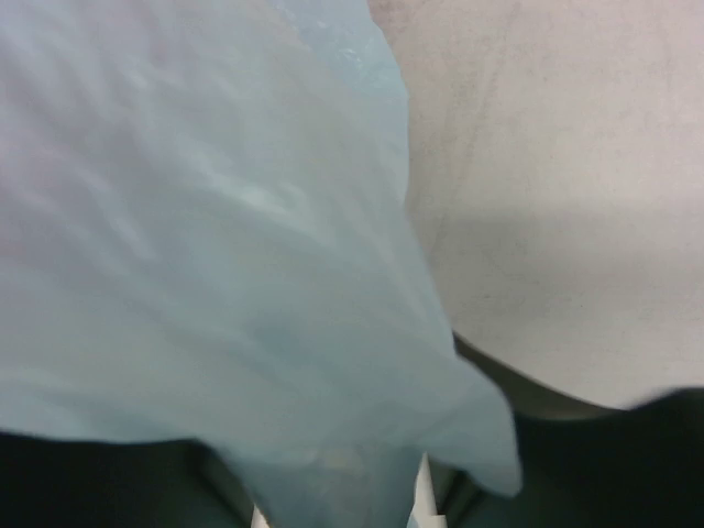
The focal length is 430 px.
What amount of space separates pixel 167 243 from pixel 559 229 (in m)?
0.204

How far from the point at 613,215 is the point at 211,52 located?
0.223 meters

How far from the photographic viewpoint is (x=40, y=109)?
0.239 m

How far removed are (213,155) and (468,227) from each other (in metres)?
0.138

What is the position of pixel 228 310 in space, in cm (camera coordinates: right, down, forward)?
(-6.4, 2.5, 22.8)

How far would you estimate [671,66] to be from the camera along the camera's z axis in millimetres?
198

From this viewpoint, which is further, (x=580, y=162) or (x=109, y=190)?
(x=109, y=190)

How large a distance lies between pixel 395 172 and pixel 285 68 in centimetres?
8.0

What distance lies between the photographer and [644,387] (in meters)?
0.221

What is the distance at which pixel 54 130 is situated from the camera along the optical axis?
0.239 m

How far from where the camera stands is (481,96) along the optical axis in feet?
0.689

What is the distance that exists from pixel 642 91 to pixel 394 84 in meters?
0.117

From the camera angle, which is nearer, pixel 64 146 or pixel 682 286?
pixel 682 286

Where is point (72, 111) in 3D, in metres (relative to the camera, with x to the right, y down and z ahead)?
(-0.155, -0.084, 0.239)

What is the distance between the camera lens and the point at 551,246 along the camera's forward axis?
0.216 metres

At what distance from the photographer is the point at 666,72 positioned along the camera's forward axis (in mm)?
199

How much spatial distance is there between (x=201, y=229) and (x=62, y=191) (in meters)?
0.083

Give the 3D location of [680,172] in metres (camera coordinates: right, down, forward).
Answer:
(0.158, -0.043, 0.204)

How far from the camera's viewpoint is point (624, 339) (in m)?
0.219

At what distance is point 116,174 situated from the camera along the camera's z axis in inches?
9.31
